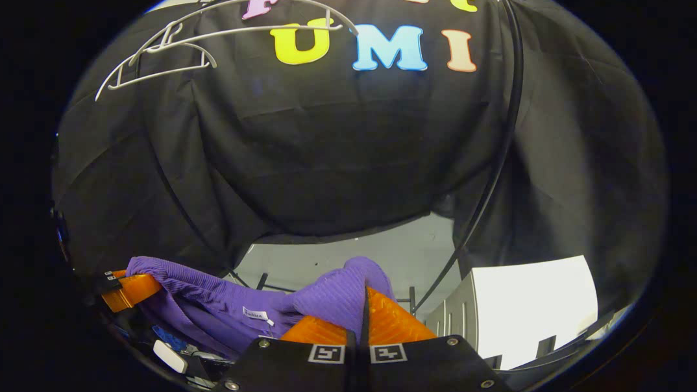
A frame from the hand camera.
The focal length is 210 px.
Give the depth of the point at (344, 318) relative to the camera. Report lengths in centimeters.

9.5 cm.

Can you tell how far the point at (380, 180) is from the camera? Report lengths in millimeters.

1207 mm.

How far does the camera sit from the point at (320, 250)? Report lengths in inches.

54.8 in.

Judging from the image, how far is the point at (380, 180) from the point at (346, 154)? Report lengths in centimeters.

27.8 cm.

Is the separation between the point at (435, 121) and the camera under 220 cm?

Yes.

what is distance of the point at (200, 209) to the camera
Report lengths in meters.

1.070 m.

